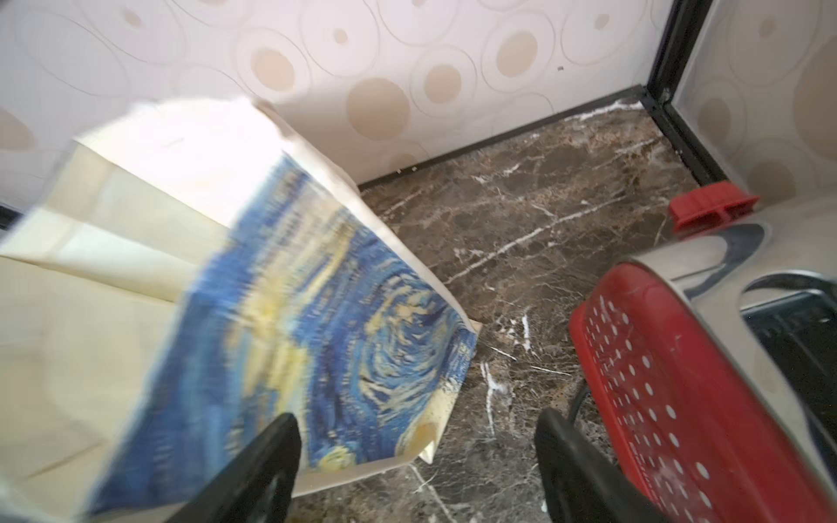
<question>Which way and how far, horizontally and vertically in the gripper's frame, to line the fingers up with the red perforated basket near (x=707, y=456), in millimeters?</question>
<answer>Right by 132 millimeters; down by 47 millimeters.</answer>
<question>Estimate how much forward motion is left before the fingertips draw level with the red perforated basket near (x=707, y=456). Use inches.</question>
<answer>0.8 inches.</answer>
